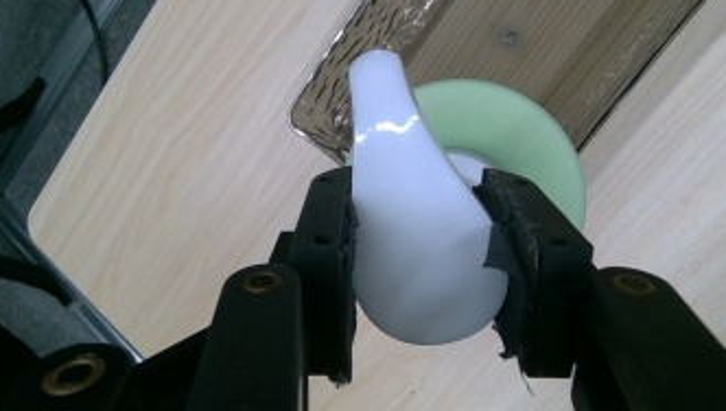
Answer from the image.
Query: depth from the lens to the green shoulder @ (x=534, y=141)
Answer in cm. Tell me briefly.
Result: Around 15.2 centimetres.
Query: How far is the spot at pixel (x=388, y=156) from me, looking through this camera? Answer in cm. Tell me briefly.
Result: Approximately 10.1 centimetres.
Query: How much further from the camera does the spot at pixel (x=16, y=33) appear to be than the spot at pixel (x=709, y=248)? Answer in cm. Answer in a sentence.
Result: It's 90.8 centimetres deeper.
